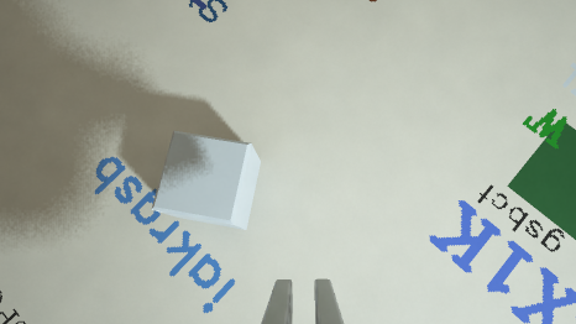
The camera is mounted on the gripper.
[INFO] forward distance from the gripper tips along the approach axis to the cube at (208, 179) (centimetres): 6.1
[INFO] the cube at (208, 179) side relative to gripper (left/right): left
